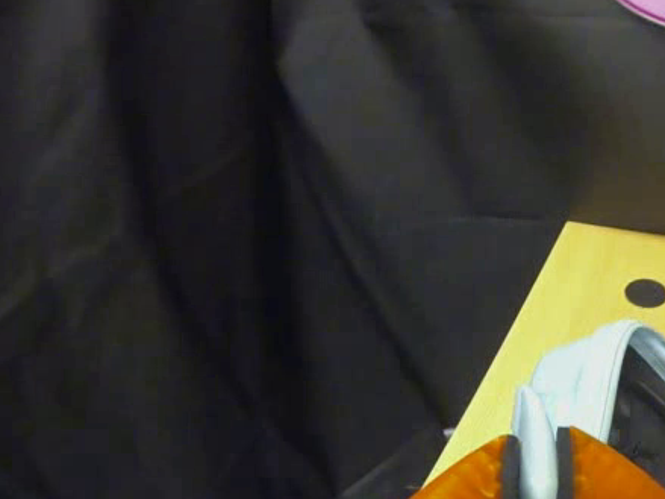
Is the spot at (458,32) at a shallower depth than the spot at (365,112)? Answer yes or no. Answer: Yes.
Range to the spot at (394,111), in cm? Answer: 62.9
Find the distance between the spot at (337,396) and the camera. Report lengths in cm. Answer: 81.8
